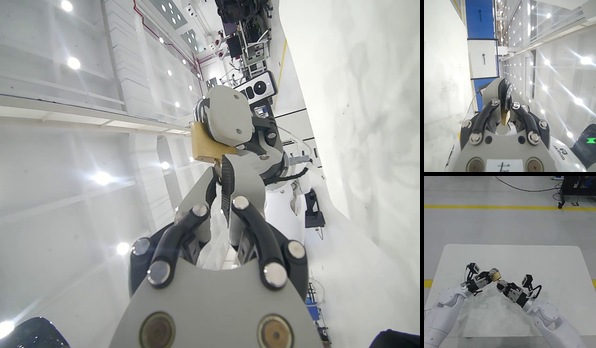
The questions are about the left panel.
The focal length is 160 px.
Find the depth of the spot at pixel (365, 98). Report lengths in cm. about 18.8 centimetres
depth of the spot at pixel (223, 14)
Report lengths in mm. about 3268 millimetres
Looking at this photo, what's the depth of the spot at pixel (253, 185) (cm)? about 10.3 centimetres
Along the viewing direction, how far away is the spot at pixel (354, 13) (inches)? about 6.1 inches
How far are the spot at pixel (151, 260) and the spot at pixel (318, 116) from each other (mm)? about 471 millimetres
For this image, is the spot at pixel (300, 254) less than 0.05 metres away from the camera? no
